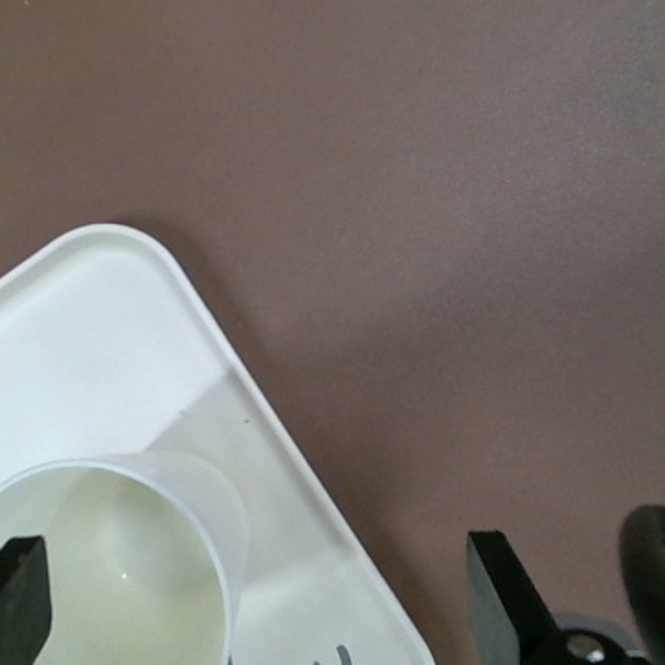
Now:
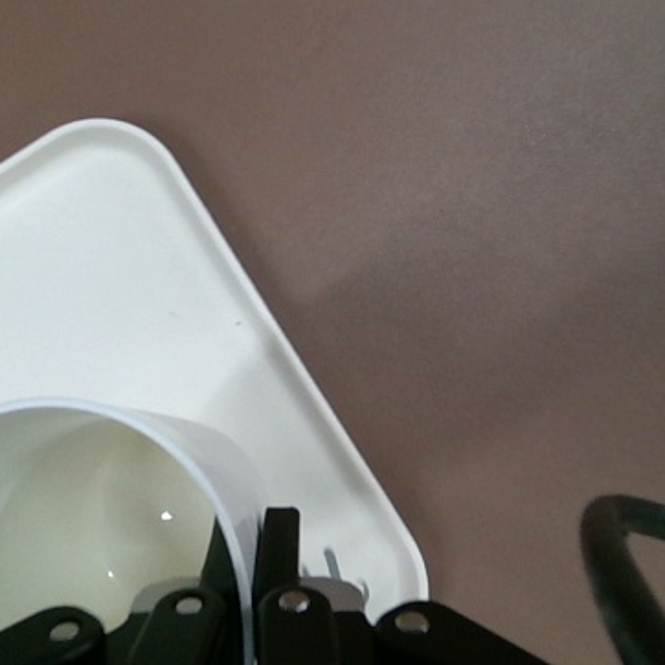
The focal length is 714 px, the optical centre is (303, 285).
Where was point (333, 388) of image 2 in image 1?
[339, 484]
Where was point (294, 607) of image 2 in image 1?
on the gripper
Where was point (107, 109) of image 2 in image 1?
[110, 210]
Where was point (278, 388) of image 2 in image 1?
[284, 485]
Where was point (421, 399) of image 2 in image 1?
[428, 494]
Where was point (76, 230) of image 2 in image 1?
[84, 332]
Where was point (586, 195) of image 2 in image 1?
[594, 282]
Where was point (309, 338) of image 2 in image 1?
[314, 434]
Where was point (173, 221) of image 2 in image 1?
[177, 321]
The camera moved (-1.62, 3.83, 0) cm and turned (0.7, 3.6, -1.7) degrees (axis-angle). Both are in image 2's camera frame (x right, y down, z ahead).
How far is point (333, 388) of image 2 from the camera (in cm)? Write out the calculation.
Match in image 1: (339, 484)
Lens distortion: small
Without the rotation = (339, 484) rotated by (-0.7, -3.6, 1.7) degrees = (288, 494)
Disparity in y = 494 - 388 = 106 px
Pixels from centre = 494 - 285 = 209 px
Depth = (focal length * move down - pixels from centre * move ahead) / disparity = (714 * 3.83 - 209 * 0) / 106 = (2734.62 - 0) / 106 = 2734.62 / 106 = 25.8 cm
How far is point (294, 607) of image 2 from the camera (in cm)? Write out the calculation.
Match in image 1: it moves with the camera, so can't triangulate
Depth: about 11.6 cm
